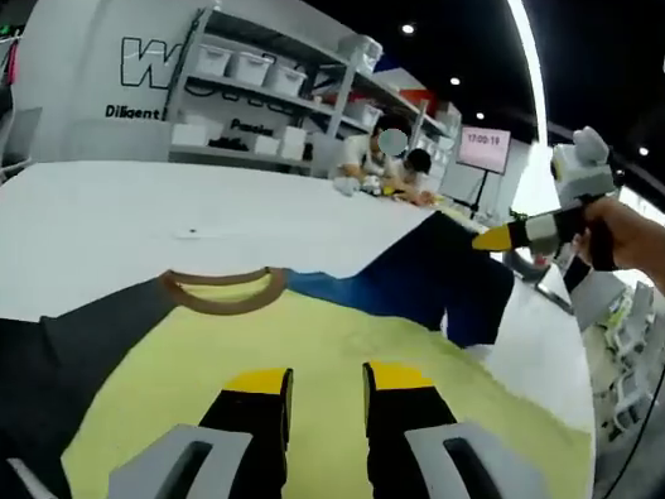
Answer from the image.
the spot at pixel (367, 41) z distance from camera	2.19 meters
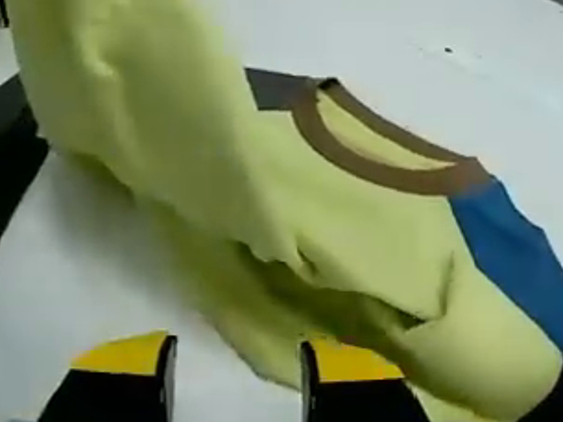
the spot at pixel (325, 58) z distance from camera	0.33 meters
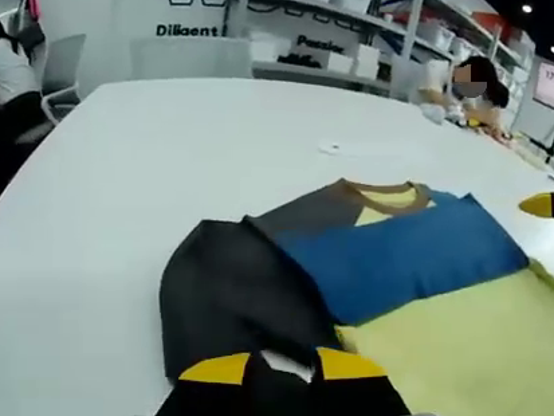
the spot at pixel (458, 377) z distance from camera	0.14 meters
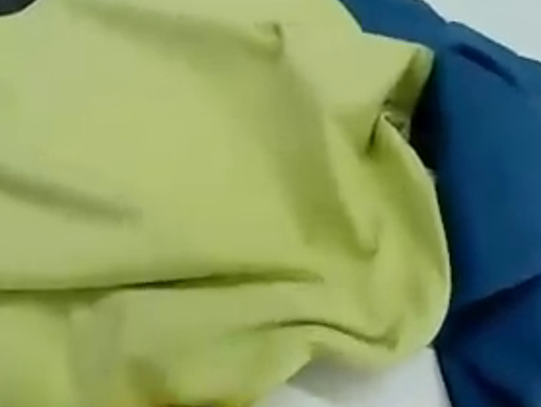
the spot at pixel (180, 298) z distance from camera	0.13 meters
